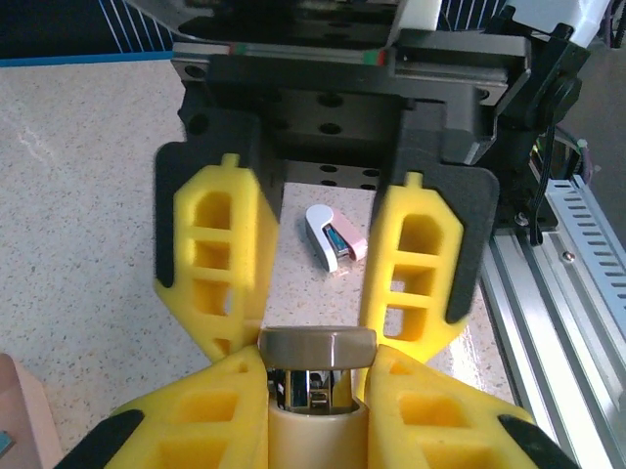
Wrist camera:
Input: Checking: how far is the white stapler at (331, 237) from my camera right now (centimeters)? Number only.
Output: 34.5
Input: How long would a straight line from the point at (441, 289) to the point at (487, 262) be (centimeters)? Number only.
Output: 28.2
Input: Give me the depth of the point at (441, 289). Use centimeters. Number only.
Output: 9.6
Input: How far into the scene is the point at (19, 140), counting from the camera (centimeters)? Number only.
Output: 49.3
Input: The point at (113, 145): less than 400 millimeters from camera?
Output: No
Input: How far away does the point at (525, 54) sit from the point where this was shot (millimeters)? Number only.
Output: 96
